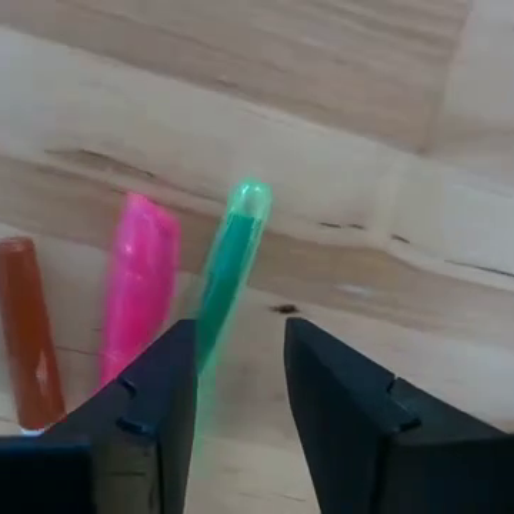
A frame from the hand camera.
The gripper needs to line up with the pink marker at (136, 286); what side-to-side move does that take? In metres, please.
Left by 0.027 m
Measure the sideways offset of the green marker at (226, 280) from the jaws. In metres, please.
Left by 0.005 m
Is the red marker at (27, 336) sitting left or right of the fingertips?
Left
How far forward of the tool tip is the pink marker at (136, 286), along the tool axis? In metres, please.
0.006 m
